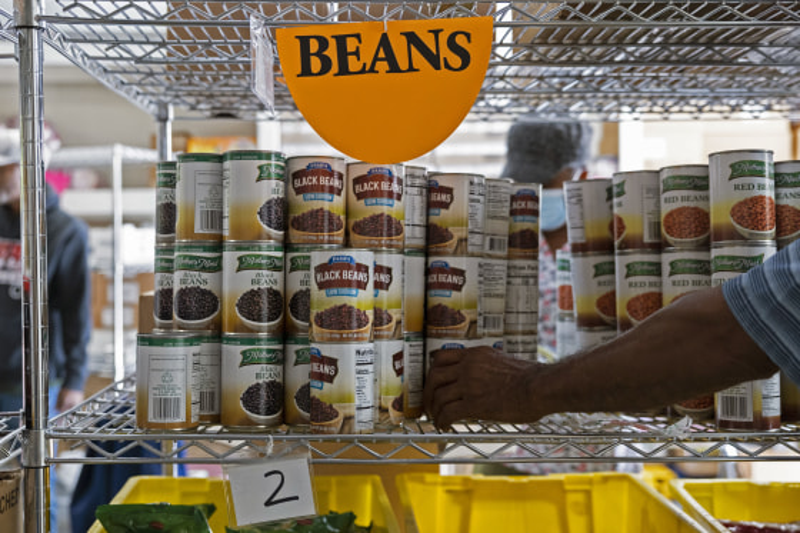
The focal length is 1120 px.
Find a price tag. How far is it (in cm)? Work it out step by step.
Location: (272, 490)
Endpoints: (230, 493), (310, 487)
Size in pixels = √((310 − 230)² + (493 − 487)²) = 80 px
Actual size ≈ 9.0 cm
Depth = focal length × actual size / size in pixels = 1120 × 9.0 / 80 = 126.0 cm
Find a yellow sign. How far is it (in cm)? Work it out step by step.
Location: (387, 80)
Endpoints: (290, 89), (485, 75)
Size in pixels = √((485 − 290)² + (89 − 75)²) = 196 px
Actual size ≈ 23.3 cm
Depth = focal length × actual size / size in pixels = 1120 × 23.3 / 196 = 133.1 cm
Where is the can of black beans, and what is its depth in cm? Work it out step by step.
Location: (167, 380)
Endpoints: (166, 429), (169, 332)
Size in pixels = √((169 − 166)² + (429 − 332)²) = 97 px
Actual size ≈ 11.3 cm
Depth = focal length × actual size / size in pixels = 1120 × 11.3 / 97 = 130.5 cm
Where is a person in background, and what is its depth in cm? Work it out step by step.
Location: (547, 169)
Endpoints: (547, 123), (547, 349)
Size in pixels = 349 − 123 = 226 px
Actual size ≈ 53.0 cm
Depth = focal length × actual size / size in pixels = 1120 × 53.0 / 226 = 262.7 cm
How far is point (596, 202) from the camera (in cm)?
153.9
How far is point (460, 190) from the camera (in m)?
1.432
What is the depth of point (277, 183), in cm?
136.0
